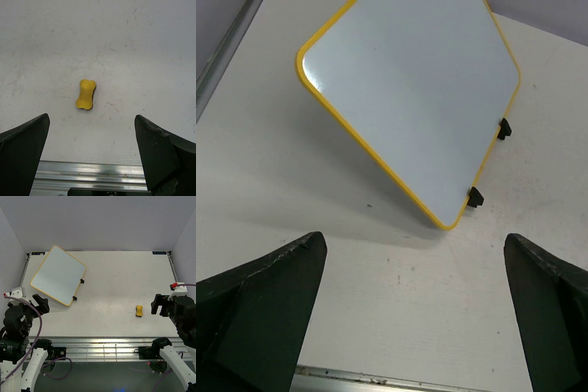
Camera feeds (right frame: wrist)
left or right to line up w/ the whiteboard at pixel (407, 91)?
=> left
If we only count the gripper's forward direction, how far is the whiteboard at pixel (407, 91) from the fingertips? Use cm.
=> about 26.7 cm
